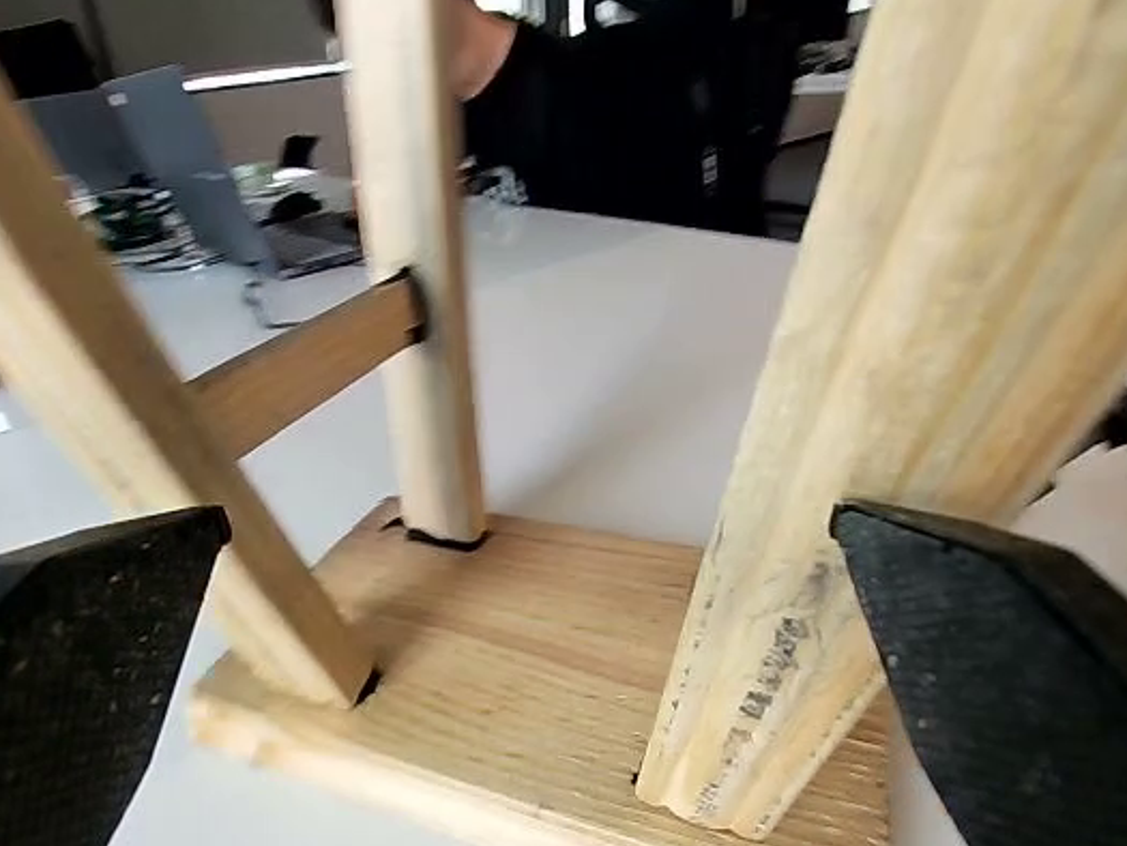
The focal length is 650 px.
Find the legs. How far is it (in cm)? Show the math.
Position in the image: (406, 243)
Endpoints: (369, 259), (463, 254)
Size in pixels = sqrt((463 - 369)**2 + (259 - 254)**2) = 94 px
True size ~ 3.2 cm
Distance = focal length * true size / size in pixels = 650 * 3.2 / 94 = 22.1 cm
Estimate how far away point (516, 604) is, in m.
0.258
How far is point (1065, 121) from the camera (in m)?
0.068
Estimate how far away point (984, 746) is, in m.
0.067
